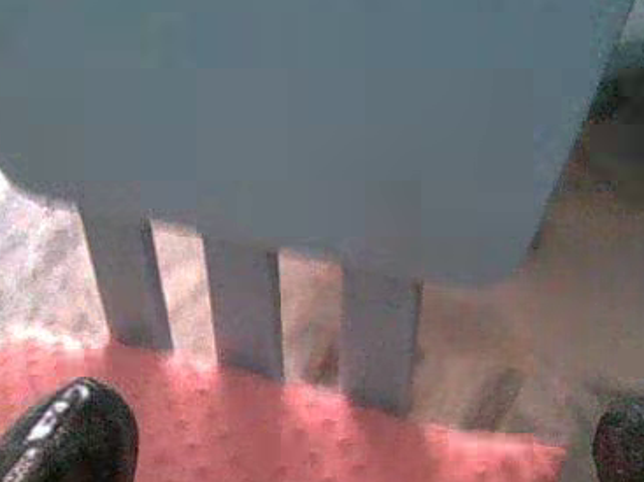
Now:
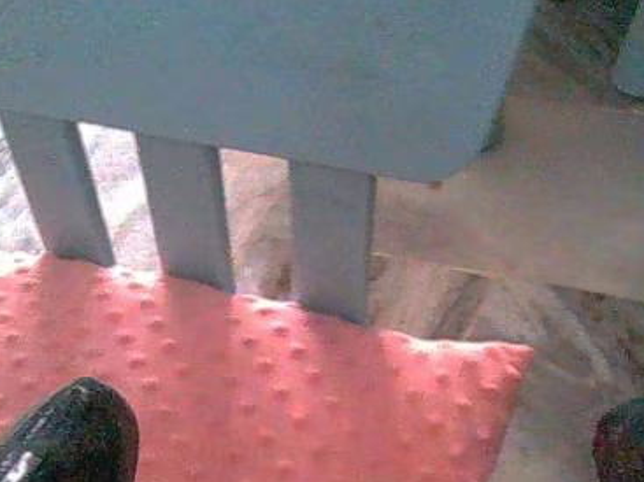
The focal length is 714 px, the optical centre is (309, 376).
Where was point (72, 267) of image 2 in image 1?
[134, 352]
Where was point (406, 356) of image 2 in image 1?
[447, 451]
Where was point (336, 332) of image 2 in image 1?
[380, 426]
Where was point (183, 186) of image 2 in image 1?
[243, 285]
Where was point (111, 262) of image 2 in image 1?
[170, 349]
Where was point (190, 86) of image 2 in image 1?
[257, 200]
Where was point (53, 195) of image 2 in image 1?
[122, 287]
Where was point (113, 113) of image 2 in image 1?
[185, 219]
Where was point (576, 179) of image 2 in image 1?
[611, 282]
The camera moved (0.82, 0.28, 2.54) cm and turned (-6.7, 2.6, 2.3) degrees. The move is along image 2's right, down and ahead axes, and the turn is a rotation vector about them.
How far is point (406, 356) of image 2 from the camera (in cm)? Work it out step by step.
Same point in image 1: (447, 451)
Lens distortion: small
Without the rotation = (447, 451) rotated by (6.7, -2.6, -2.3) degrees = (414, 362)
Disparity in x = 414 - 406 = 8 px, too small to triangulate
Depth by eye ≈ 40.4 cm
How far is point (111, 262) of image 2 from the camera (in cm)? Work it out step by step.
Same point in image 1: (170, 349)
Lens distortion: small
Without the rotation = (170, 349) rotated by (6.7, -2.6, -2.3) degrees = (132, 270)
Disparity in x = 132 - 111 = 21 px
Pixels from centre = 132 - 309 = -177 px
Depth = (focal length · move right - pixels from centre · move ahead) / disparity = (714 · 0.82 - (-177) · 2.54) / 21 = (585.48 - (-449.58)) / 21 = 1035.06 / 21 = 49.3 cm
